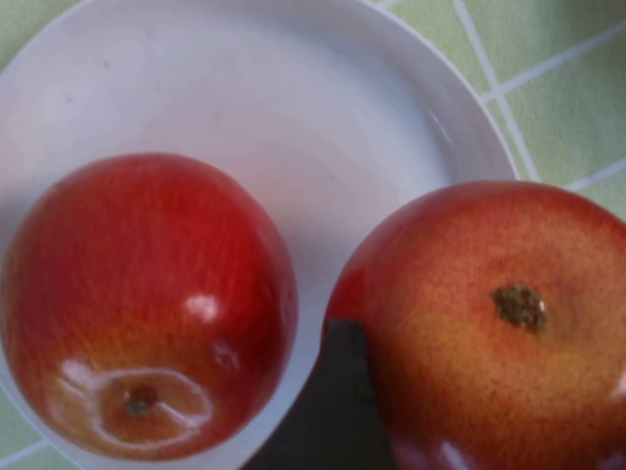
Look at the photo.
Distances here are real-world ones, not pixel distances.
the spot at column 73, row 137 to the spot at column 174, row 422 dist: 11.2 centimetres
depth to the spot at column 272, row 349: 14.0 centimetres
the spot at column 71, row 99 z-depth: 19.4 centimetres
